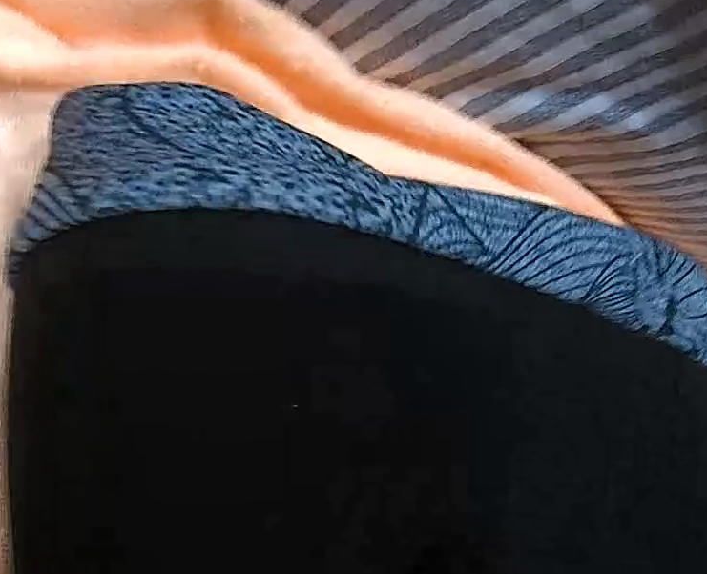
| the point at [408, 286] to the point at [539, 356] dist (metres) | 0.048 |
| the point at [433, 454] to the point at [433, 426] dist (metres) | 0.007 |
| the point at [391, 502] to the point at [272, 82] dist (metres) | 0.132 |
